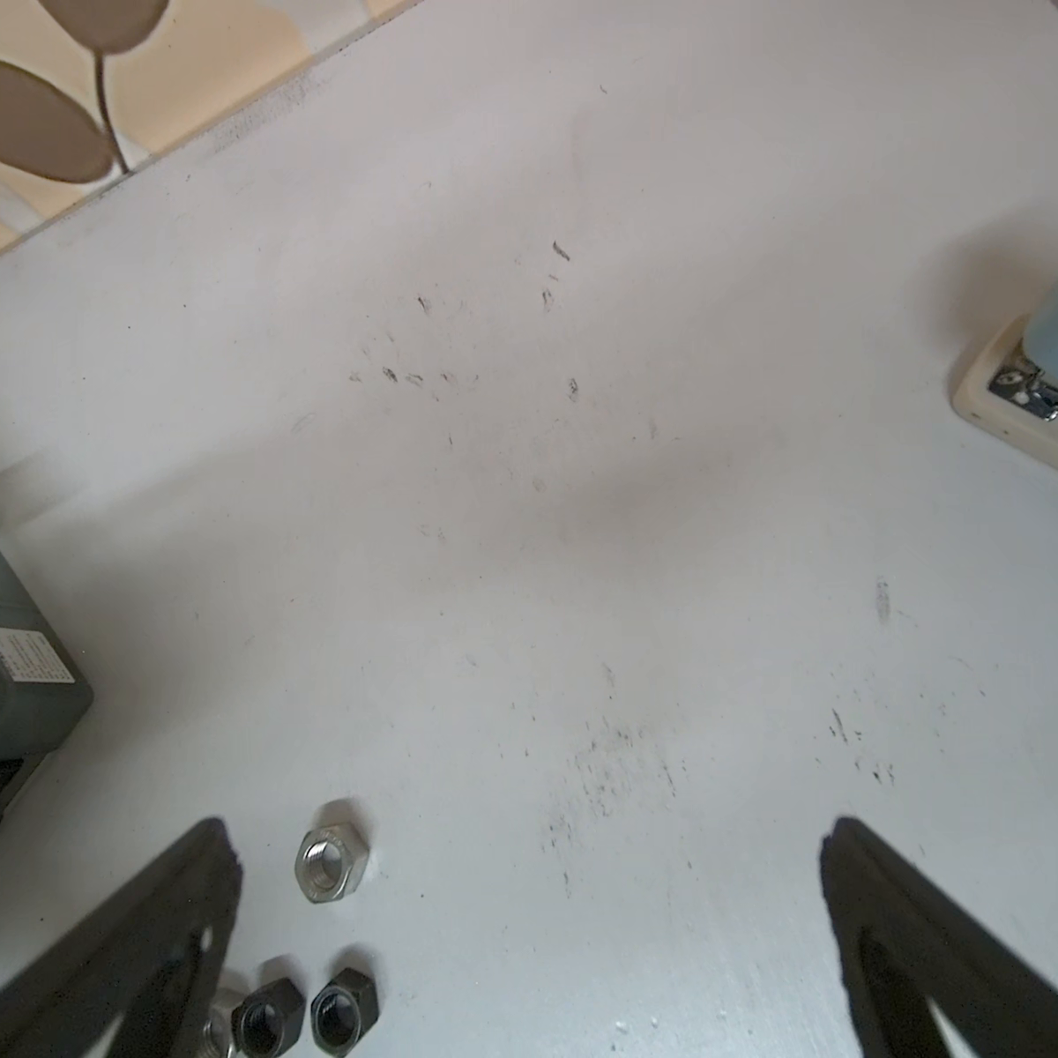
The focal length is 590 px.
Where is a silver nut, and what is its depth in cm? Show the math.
Location: (335, 850)
Opposite edges: (295, 863), (366, 863)
Span in the image = 366 − 295 = 71 px
Physical span ≈ 2.8 cm
Depth = focal length × physical span / span in the image = 590 × 2.8 / 71 = 23.3 cm
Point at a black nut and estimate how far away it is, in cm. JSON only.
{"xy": [346, 1004], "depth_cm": 22.1}
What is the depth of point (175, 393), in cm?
32.6
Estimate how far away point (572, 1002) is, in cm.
20.3
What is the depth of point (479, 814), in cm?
22.7
